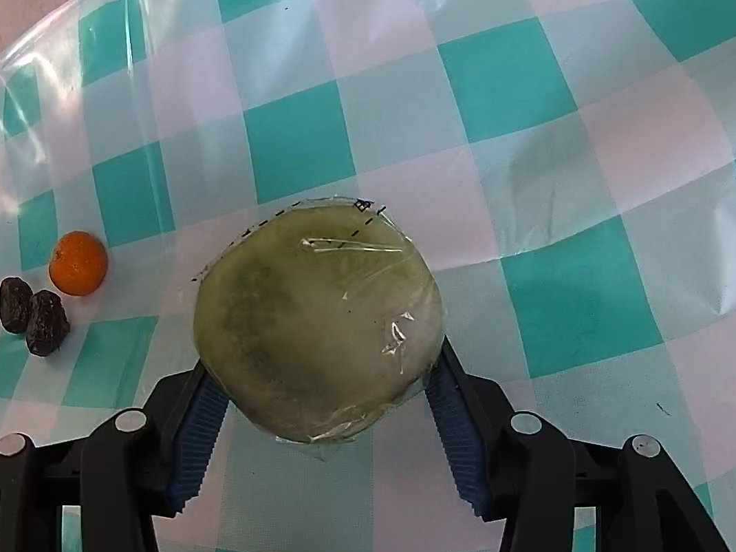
Q: Suppose you stand behind the camera facing the same way. Which shoulder, right or left, is the green-and-white checked cloth at column 598, row 82 closer to?
A: Right.
Q: If this photo were rotated a quarter turn clockwise, which part would the small dark fruit at column 48, row 327 end up in, top or bottom?
A: Top.
Q: Once the image is turned upside down by a half-turn rotation, is the pale green fruit at column 319, row 318 on the right or left of the small dark fruit at column 48, row 327?
A: Left.
Q: If a strip of tape covers one side edge of the picture far enough to hide the pale green fruit at column 319, row 318 but not the orange at column 78, row 259, which edge is it on: left or right?
A: Right.
